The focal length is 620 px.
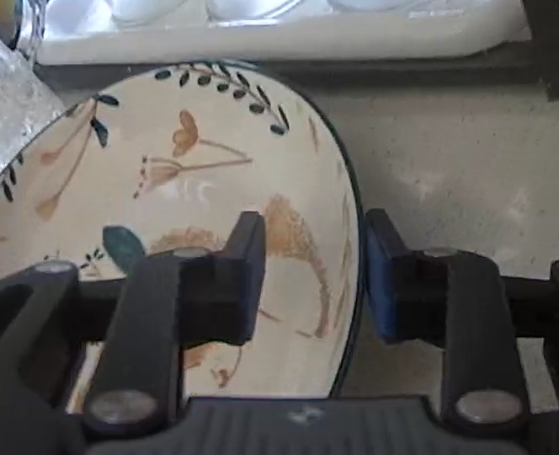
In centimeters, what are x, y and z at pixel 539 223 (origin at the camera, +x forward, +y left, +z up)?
(16.7, -7.3, -0.1)

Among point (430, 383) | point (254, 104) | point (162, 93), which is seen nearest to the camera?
point (430, 383)

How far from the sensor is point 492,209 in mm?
176

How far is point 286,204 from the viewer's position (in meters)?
0.18

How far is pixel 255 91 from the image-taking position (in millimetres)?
189

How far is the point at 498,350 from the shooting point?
0.07 meters

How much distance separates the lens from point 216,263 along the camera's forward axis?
100mm

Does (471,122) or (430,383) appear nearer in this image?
(430,383)

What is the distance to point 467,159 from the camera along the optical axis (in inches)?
7.36

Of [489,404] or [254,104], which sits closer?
[489,404]

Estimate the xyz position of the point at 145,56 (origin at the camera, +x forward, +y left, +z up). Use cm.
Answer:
(25.5, 5.8, 7.1)

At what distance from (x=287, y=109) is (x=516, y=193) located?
0.07 meters

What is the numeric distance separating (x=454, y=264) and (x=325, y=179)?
0.07m

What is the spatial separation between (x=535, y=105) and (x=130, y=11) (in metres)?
0.21

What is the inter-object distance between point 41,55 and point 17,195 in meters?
0.09

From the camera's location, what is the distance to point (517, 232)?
169 mm

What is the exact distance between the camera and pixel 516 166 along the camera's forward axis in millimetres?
178

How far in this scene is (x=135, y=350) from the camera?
2.82 inches

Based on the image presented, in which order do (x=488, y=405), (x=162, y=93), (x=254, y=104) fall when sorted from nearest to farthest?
(x=488, y=405)
(x=254, y=104)
(x=162, y=93)

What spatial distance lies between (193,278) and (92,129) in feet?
0.53

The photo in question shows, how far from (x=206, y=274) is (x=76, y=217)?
15.6 centimetres

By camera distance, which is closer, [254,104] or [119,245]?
[254,104]

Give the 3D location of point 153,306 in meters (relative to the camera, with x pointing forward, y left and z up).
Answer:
(0.082, 0.017, -0.011)
